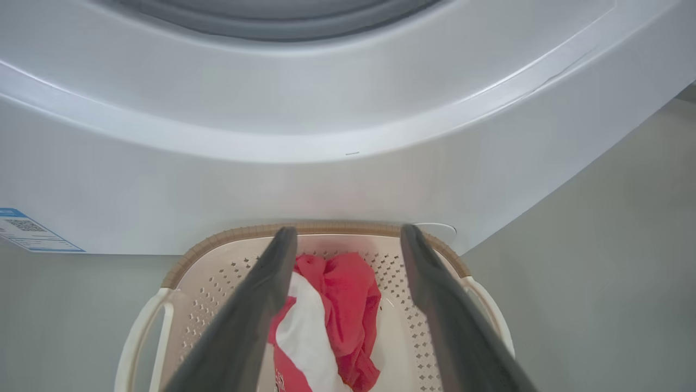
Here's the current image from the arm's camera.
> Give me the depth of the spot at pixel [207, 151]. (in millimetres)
It's 206 mm away.
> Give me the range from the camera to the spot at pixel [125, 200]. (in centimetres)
Close to 25.2 cm.
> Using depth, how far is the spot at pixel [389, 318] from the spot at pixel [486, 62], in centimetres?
Approximately 29.5 cm.
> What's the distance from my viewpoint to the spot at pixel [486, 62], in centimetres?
Approximately 16.8 cm.
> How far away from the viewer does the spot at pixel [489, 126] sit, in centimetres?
That's 20.7 cm.
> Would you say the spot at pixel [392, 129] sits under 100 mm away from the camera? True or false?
false
